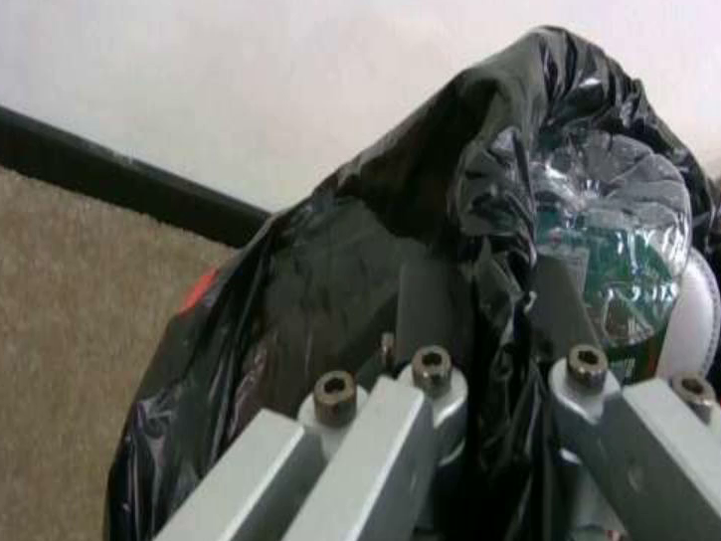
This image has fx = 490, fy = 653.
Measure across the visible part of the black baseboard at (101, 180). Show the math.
True size ≈ 4.5 cm
Edge pixels: (95, 197), (112, 151)
Size in pixels = sqrt((112 - 95)^2 + (197 - 151)^2) = 49 px
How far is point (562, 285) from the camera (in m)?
0.116
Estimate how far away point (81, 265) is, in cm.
43.9
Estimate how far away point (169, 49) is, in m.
0.386
